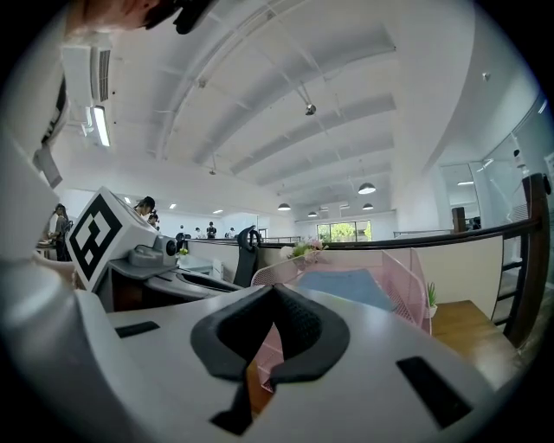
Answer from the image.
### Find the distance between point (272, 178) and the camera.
Around 5.06 m.

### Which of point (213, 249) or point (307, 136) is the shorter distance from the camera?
Looks like point (213, 249).

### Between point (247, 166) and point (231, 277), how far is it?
The distance is about 3.99 m.

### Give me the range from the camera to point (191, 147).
I'd estimate 3.13 m.

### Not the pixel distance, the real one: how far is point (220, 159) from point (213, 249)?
Around 3.67 m, point to point.

